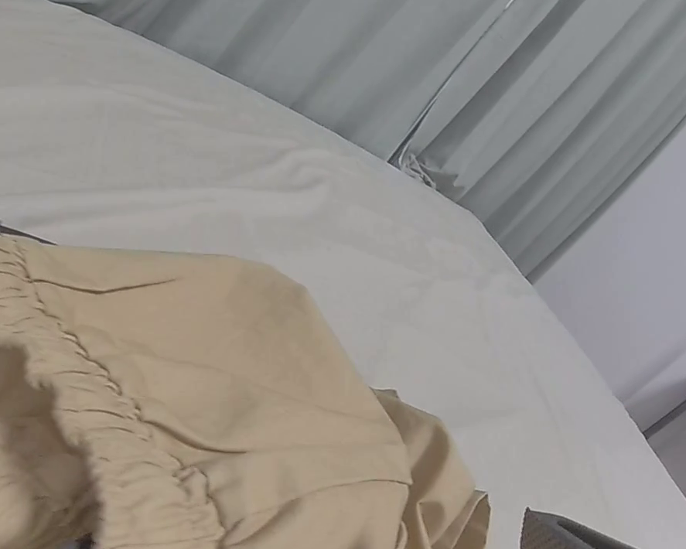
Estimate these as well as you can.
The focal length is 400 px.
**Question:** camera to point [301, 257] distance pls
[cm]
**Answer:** Around 45.1 centimeters.

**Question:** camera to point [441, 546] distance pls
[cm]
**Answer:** Around 18.6 centimeters.

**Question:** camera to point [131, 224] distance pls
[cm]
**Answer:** Around 30.9 centimeters.

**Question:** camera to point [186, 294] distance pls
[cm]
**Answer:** Around 19.9 centimeters.

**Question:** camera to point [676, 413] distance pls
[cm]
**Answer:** Around 185.9 centimeters.

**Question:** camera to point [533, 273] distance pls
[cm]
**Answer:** Around 220.8 centimeters.

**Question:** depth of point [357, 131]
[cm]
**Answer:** Around 127.6 centimeters.

